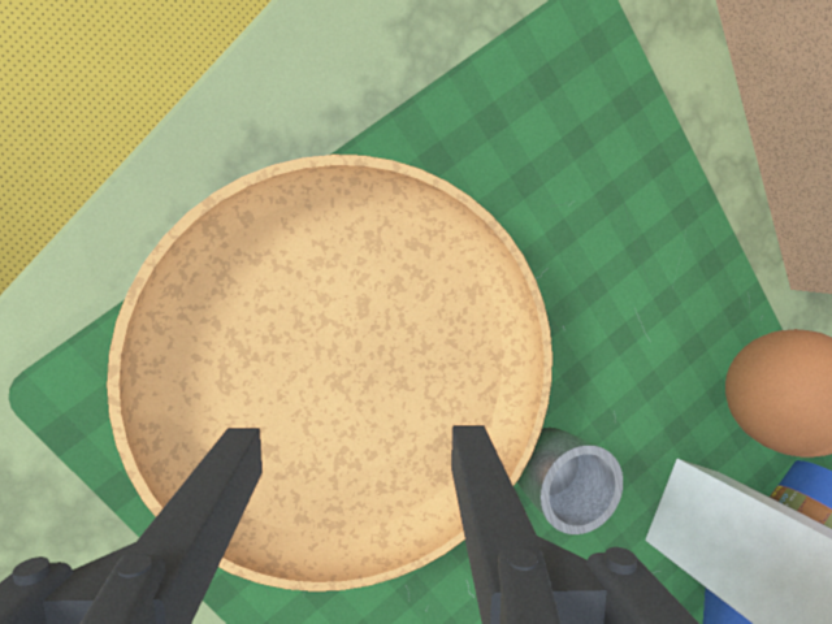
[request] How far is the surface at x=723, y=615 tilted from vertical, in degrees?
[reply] roughly 1°
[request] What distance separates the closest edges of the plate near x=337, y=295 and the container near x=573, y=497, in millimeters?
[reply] roughly 5 mm
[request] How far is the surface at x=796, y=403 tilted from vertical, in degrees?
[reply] roughly 40°
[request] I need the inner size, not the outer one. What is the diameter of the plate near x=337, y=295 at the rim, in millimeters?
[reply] roughly 146 mm
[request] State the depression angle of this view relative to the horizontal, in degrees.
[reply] roughly 72°
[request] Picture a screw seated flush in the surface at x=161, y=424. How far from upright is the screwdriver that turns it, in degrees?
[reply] roughly 33°
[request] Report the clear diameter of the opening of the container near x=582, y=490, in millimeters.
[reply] roughly 29 mm
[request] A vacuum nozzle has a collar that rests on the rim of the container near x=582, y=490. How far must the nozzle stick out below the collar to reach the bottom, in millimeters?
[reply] roughly 23 mm
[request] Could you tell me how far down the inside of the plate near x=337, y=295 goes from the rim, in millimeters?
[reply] roughly 16 mm
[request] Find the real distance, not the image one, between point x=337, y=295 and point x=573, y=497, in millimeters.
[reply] roughly 129 mm
